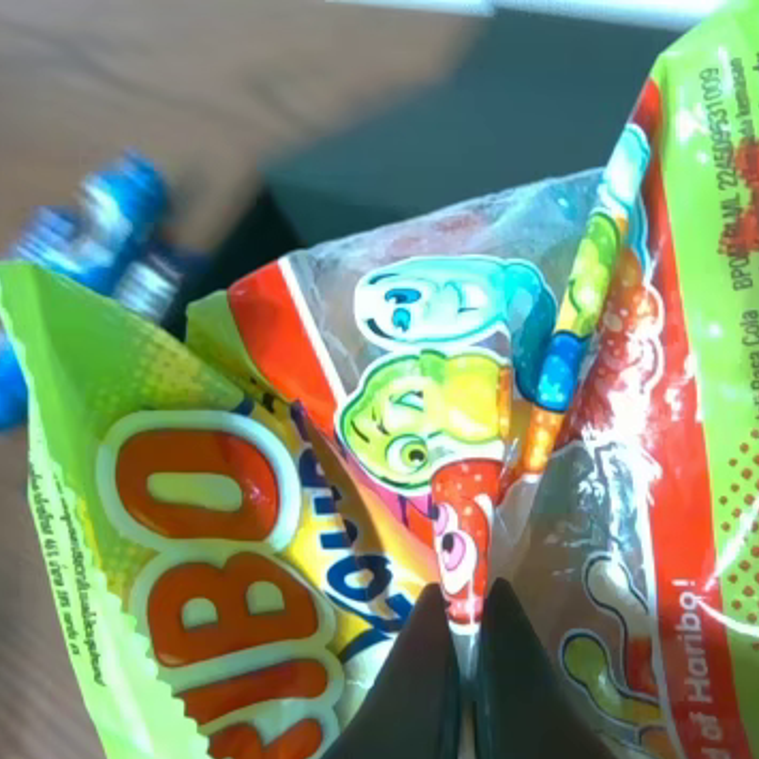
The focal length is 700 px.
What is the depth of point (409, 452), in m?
0.109
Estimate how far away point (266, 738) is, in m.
0.100
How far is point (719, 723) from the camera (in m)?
0.099
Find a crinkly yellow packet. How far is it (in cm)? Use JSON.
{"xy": [236, 595], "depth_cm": 10.5}
